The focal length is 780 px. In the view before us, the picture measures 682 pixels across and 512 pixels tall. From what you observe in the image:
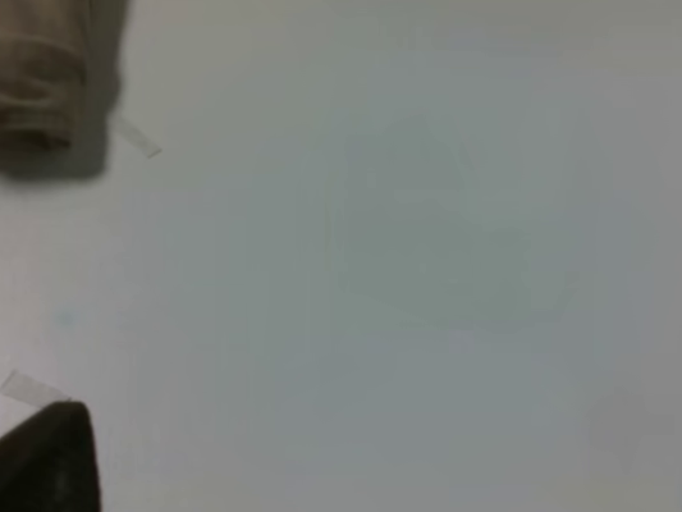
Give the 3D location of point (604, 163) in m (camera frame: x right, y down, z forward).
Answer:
(0.145, -0.051, 0.426)

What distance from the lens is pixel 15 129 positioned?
37.6 cm

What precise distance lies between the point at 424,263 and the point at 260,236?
0.271 feet

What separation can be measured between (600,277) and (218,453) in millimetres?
206

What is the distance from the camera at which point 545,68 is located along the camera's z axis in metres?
0.454

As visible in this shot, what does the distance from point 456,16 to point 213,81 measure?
6.00 inches

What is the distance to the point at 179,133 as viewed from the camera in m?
0.413

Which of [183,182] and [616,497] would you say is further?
[183,182]

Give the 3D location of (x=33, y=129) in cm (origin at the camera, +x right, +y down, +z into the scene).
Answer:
(-14.7, -6.1, 38.3)

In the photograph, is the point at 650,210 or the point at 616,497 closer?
the point at 616,497

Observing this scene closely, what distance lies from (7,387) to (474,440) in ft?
0.672

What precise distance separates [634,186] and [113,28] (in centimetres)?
30.0

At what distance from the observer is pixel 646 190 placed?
1.376 feet

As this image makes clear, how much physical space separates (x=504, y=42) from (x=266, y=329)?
229 mm

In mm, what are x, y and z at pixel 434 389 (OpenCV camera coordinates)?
(43, 62, 358)

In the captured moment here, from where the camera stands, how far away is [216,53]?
1.444 feet

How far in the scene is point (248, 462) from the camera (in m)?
0.338

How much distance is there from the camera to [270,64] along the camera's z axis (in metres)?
0.439

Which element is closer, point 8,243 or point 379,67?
point 8,243

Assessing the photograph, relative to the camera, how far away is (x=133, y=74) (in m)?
0.428

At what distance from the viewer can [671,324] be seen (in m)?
0.384
